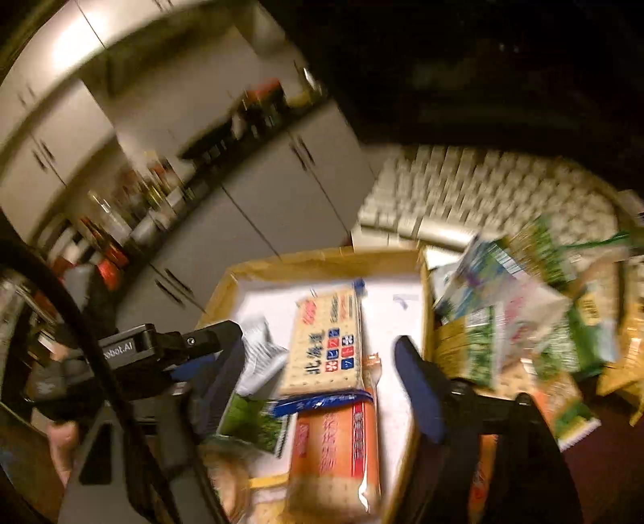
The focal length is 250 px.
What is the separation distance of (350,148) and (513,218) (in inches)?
45.62

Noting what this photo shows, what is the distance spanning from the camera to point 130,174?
0.851 metres

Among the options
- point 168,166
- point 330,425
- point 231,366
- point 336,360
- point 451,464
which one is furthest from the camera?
point 168,166

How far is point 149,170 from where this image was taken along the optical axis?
0.837 m

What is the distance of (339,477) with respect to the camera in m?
0.104

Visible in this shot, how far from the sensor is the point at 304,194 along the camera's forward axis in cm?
104.6

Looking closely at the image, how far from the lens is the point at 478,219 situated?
0.178 metres

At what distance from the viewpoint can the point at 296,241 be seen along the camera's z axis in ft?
3.552

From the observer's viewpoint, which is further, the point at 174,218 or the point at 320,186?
the point at 320,186

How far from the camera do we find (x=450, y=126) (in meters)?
0.208

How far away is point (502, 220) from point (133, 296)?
3.071 feet

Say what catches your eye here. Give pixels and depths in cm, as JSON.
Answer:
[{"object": "shallow cardboard box", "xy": [322, 258], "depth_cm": 22.2}, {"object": "white printed sachet", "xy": [258, 359], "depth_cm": 22.5}, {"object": "orange pack", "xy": [334, 448], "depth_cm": 12.0}, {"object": "green packet", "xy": [254, 423], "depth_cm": 17.6}, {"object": "white keyboard", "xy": [483, 194], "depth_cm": 18.3}]

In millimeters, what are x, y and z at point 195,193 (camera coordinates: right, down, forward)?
(-458, -287, 795)

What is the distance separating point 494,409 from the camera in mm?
57

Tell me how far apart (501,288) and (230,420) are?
232mm

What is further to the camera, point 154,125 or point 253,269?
point 154,125

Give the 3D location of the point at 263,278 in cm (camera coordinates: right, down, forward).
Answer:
(-6.3, 0.7, 26.9)

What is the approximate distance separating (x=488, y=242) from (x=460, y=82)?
163 millimetres
